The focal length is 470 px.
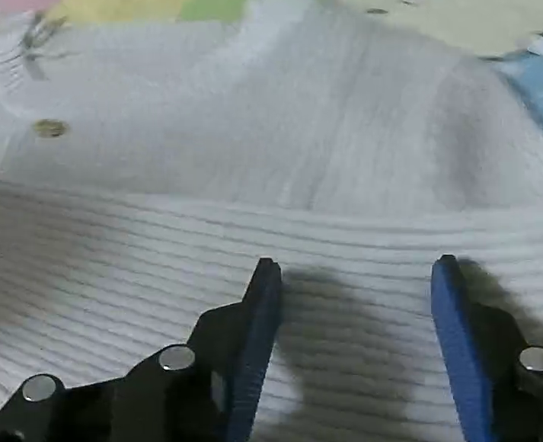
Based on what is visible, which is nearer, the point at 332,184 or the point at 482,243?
the point at 482,243

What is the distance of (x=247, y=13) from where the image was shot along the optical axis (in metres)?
0.214

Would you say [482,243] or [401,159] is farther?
[401,159]

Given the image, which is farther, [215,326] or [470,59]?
[470,59]

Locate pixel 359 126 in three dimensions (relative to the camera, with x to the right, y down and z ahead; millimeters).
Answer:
(31, -33, 160)

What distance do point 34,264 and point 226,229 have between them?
0.234 ft

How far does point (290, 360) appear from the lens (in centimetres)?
11.9

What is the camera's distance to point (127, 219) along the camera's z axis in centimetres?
15.3

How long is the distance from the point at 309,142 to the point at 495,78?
0.251ft

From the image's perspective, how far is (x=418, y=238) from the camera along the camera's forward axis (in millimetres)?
130

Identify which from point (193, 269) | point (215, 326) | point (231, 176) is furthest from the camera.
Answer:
point (231, 176)

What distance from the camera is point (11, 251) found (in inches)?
6.13

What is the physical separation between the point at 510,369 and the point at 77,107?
0.199m

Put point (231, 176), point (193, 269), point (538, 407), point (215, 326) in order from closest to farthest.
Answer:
point (538, 407), point (215, 326), point (193, 269), point (231, 176)

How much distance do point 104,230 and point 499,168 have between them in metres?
0.132

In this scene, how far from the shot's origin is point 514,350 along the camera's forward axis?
0.258ft

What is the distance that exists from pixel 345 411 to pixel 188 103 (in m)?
0.133

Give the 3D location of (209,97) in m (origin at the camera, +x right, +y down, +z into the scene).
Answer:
(-0.026, -0.049, 0.186)

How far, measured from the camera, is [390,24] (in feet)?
0.672

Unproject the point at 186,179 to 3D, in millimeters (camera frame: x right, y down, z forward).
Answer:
(-30, -14, 164)

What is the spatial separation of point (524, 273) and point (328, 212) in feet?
0.201

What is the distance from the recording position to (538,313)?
4.17 inches

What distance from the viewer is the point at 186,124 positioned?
18.0 cm
